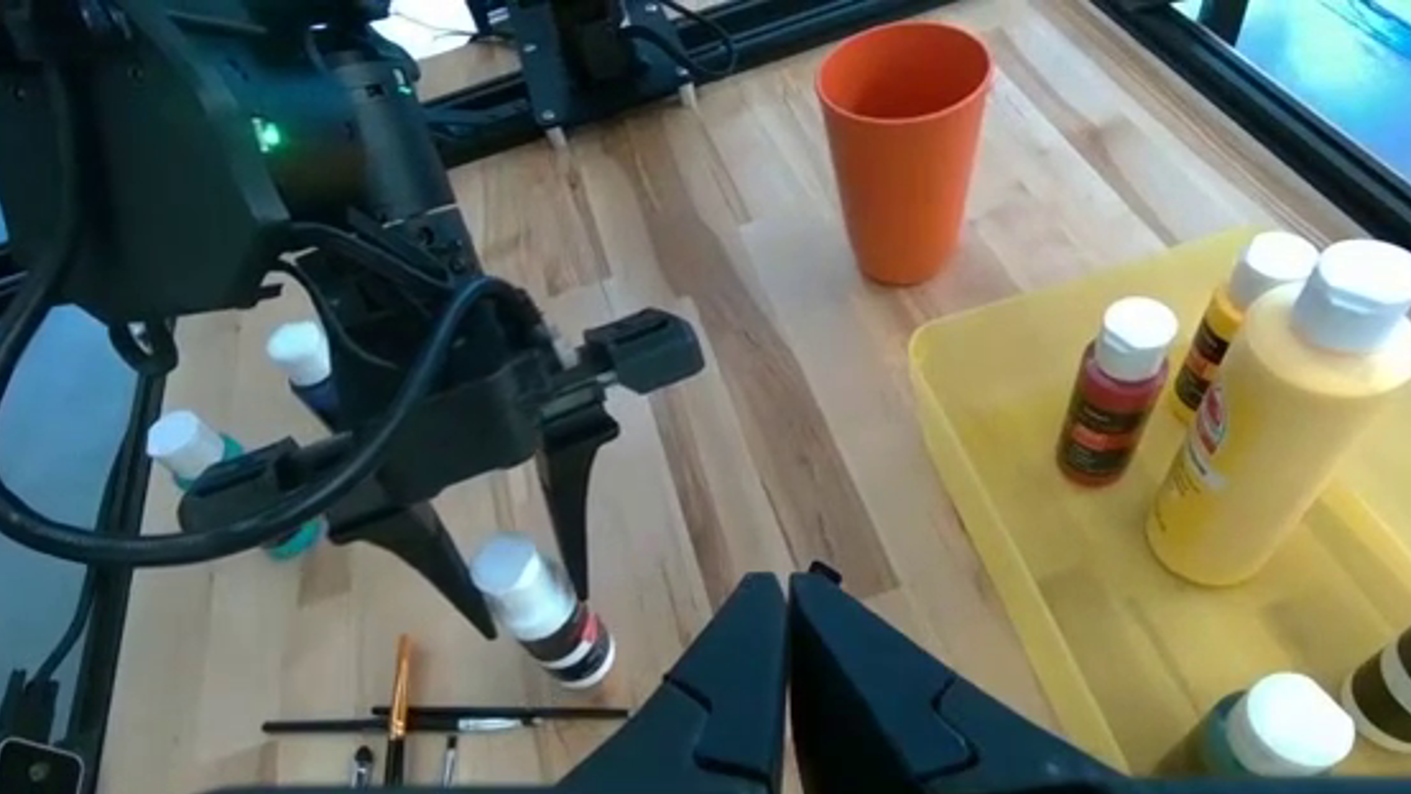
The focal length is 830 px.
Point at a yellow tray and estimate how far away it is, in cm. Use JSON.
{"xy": [1144, 642], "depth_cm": 35.2}
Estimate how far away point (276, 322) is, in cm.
58.1
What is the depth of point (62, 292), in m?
0.193
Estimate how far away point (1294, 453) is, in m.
0.276
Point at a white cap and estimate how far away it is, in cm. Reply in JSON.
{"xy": [1366, 284], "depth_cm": 23.6}
